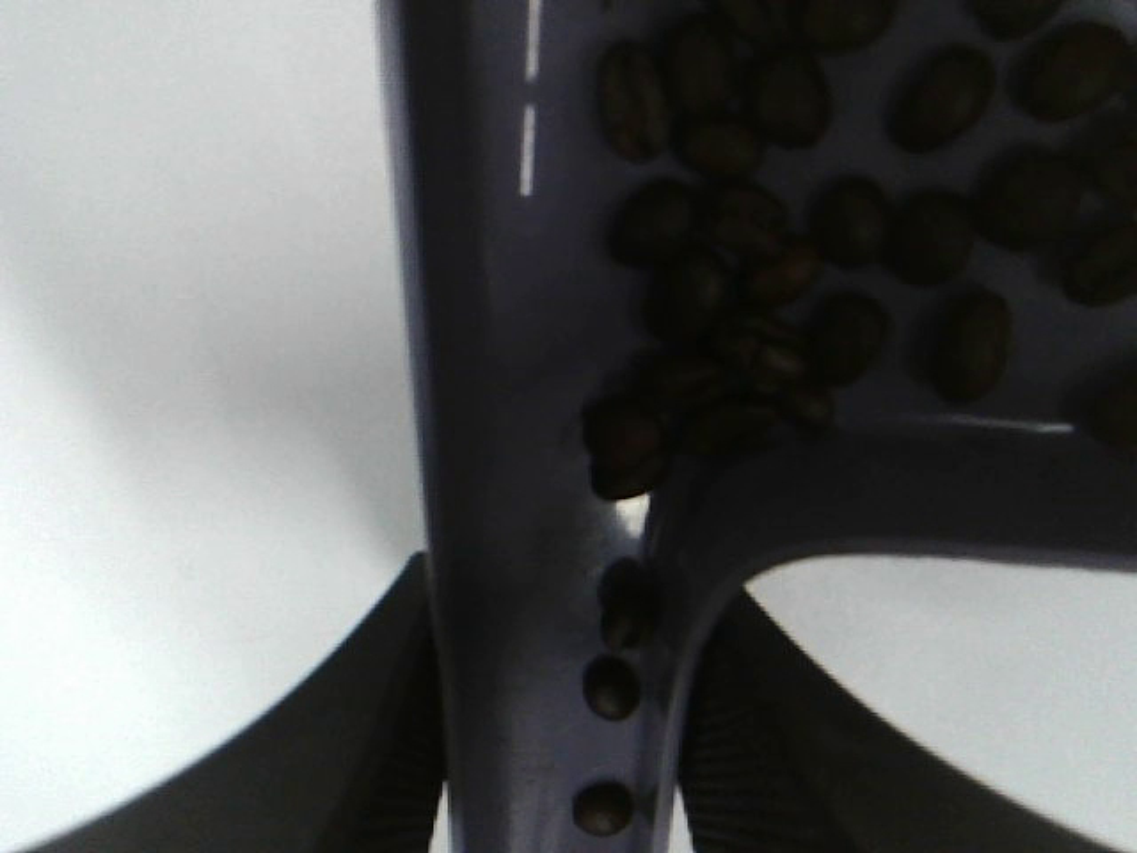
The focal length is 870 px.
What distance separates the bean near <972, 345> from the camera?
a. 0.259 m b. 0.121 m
b
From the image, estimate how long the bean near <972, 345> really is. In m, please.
0.016 m.
